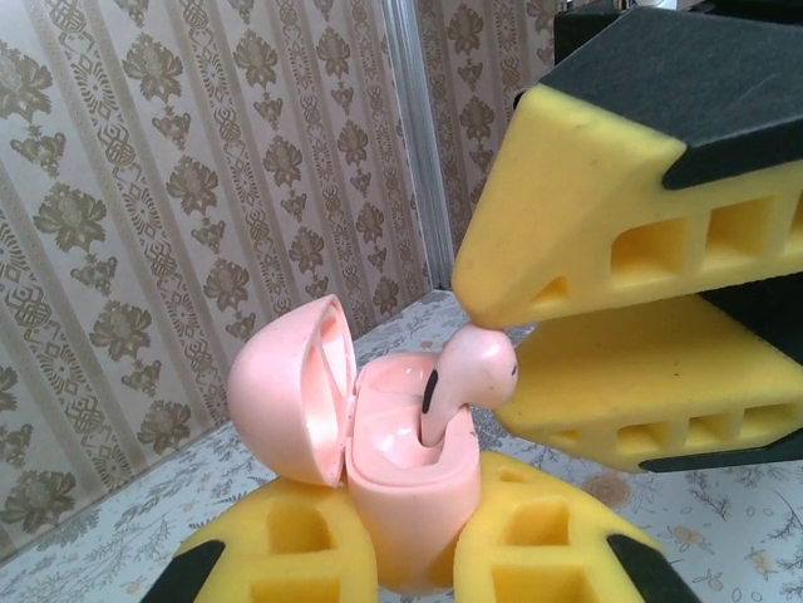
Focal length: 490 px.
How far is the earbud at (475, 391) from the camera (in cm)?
7.7
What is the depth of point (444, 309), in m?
0.849
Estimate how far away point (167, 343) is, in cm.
61.1
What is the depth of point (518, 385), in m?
0.106
